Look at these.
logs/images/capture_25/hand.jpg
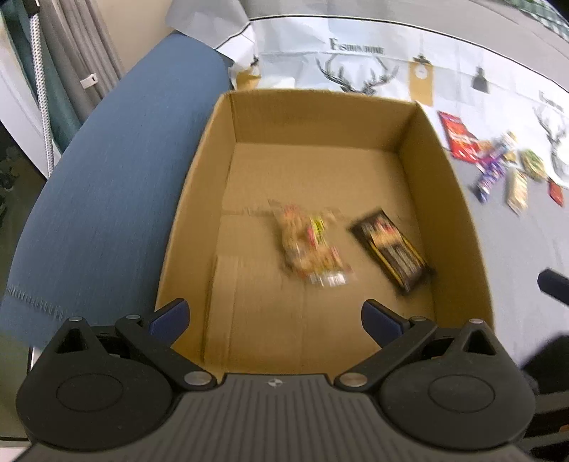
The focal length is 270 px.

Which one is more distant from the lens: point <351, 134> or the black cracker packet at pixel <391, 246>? point <351, 134>
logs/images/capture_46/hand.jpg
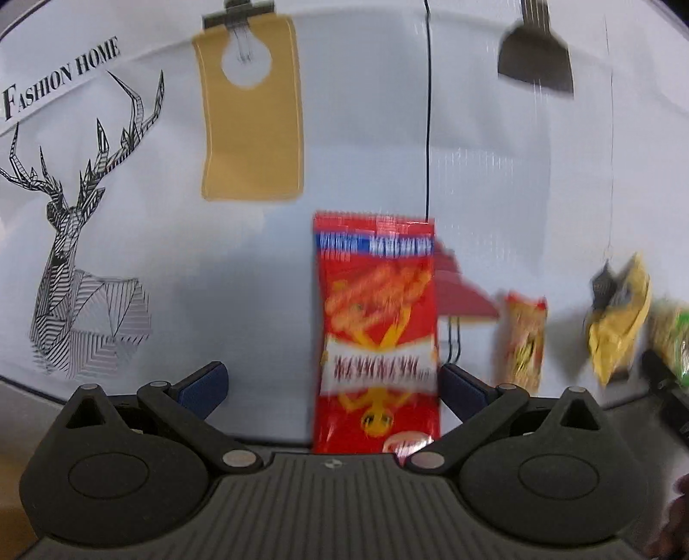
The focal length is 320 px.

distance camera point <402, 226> 15.8 cm
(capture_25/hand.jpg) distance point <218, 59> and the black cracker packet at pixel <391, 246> 42.0 cm
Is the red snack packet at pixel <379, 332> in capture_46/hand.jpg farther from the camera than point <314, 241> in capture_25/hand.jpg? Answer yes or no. no
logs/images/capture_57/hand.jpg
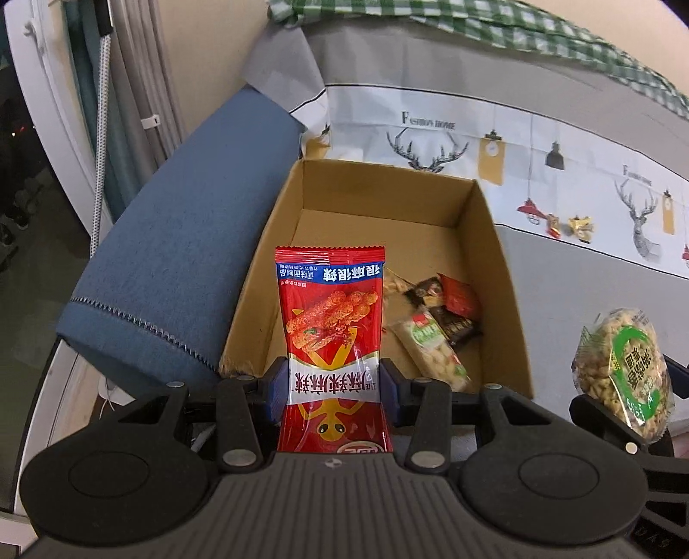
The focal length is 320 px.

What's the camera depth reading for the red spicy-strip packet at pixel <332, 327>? 15.4 cm
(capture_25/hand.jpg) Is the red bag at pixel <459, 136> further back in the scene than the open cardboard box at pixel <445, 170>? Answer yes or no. yes
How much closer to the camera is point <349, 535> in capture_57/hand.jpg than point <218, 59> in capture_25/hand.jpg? 35.0 cm
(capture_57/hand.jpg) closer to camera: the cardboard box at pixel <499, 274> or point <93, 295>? point <93, 295>
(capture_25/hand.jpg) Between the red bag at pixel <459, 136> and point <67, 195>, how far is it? 65.1 cm
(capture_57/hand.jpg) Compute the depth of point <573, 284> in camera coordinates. 47.1 cm
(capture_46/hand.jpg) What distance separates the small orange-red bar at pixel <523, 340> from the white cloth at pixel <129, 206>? 23.8 cm
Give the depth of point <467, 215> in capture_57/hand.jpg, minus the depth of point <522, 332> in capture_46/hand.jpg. 31.0 cm
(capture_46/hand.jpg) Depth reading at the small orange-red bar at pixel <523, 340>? 14.3 cm
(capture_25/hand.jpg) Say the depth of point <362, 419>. 4.4 cm
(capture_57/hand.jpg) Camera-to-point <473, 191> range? 43.4 cm
